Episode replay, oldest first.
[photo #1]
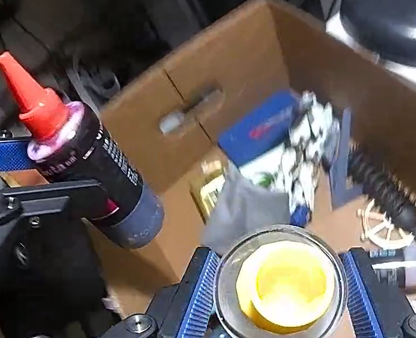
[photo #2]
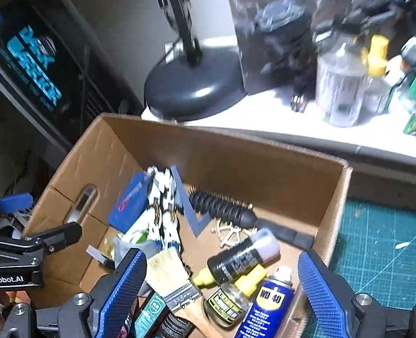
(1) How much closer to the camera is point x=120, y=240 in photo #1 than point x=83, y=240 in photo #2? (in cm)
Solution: 14.2 centimetres
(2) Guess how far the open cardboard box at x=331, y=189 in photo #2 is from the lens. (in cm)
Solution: 20.9 centimetres
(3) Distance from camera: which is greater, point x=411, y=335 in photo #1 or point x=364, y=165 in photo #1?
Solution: point x=364, y=165 in photo #1
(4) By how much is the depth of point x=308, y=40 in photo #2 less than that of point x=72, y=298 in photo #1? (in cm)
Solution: 27.1 centimetres
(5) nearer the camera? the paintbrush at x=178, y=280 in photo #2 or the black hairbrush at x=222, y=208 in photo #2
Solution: the paintbrush
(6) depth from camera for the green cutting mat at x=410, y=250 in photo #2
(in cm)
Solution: 22.7 centimetres
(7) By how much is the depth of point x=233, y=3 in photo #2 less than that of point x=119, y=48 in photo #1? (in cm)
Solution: 67.3 centimetres
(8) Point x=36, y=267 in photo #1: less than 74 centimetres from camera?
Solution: yes
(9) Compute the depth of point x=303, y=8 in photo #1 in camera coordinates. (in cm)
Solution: 38.3 centimetres
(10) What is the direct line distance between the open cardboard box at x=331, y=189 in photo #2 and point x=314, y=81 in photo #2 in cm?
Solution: 11.5 centimetres
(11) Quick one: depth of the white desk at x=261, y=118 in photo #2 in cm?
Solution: 24.6 centimetres
